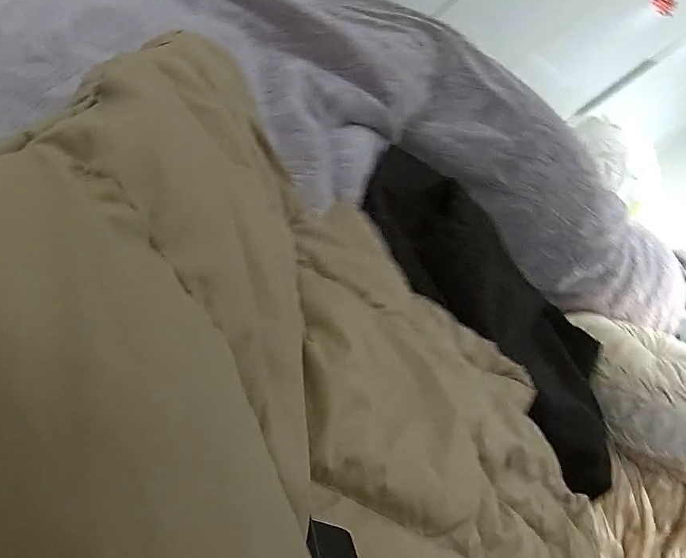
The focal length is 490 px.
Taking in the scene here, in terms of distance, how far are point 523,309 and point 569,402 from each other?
5.34 inches

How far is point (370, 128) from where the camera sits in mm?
661

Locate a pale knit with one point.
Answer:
(662,533)

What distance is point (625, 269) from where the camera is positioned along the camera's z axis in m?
0.898

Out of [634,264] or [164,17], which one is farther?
[634,264]

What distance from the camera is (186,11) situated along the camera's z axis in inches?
19.17

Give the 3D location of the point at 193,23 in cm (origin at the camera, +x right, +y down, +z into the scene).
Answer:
(-15.0, -29.5, 48.0)

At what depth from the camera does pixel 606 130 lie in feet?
5.952

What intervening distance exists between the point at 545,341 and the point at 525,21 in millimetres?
1751

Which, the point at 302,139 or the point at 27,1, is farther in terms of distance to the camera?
the point at 302,139

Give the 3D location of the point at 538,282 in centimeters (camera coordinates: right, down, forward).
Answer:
(36.3, -0.4, 85.5)

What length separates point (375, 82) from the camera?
2.151ft

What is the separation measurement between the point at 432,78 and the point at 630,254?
536 millimetres

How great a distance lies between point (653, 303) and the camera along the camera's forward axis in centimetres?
94.9

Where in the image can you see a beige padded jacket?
(53, 374)

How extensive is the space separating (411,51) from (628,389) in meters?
0.619

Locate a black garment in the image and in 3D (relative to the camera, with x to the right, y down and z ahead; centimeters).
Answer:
(480, 294), at (15.0, 1.3, 51.9)

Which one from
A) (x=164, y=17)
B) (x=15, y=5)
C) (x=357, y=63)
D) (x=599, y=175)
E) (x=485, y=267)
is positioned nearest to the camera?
(x=15, y=5)

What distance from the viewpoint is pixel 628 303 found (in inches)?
35.93

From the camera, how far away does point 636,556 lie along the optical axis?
0.554 m
